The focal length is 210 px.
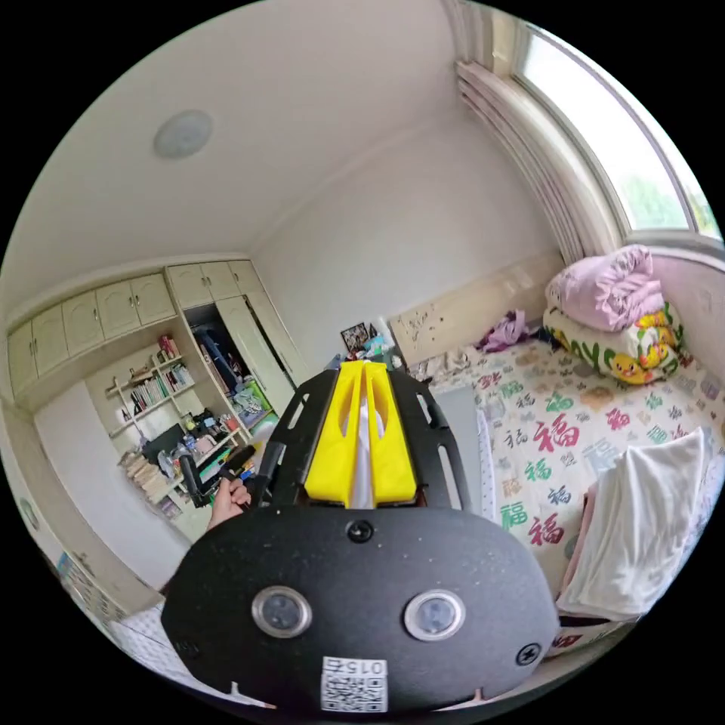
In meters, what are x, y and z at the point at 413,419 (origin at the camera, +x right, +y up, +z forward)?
(0.019, -0.020, 0.083)

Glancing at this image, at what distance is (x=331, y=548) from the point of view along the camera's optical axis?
0.135 feet

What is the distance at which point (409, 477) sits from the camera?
6.3 cm

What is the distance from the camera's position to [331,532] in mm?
44

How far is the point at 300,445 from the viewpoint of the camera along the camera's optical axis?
0.240ft

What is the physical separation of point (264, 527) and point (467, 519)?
0.179 ft

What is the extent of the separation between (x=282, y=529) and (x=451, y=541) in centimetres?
4.4

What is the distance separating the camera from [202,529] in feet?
4.795

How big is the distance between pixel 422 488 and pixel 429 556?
23 millimetres

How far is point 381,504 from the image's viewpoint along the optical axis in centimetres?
6.0

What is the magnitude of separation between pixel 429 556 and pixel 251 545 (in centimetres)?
4.5

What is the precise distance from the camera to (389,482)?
6.3 centimetres

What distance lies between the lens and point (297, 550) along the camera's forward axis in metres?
0.040

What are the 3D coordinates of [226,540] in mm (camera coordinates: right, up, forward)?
(-37, -46, 39)

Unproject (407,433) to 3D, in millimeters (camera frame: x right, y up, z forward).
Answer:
(16, -24, 78)

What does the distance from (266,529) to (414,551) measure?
38mm

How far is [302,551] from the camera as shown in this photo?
4.0cm
